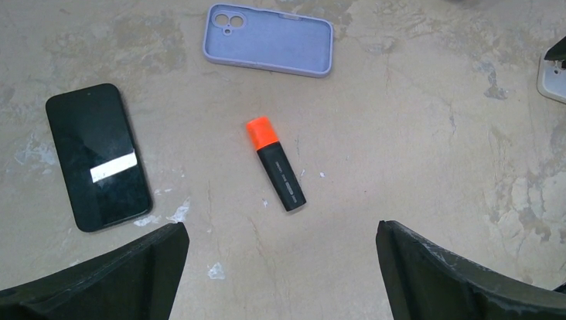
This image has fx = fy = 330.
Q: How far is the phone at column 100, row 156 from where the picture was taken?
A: 34.2 centimeters
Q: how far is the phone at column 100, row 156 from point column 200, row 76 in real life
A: 13.6 centimeters
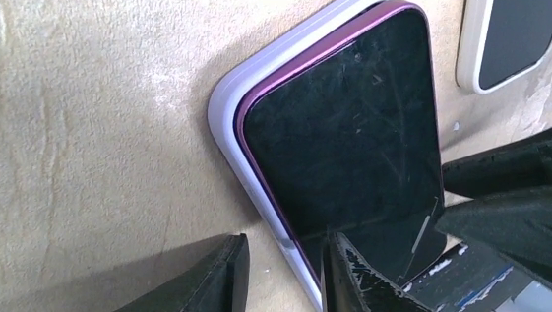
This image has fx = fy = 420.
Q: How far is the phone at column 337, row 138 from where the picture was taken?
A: 13.6 centimeters
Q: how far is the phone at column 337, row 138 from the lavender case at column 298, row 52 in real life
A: 3.0 centimeters
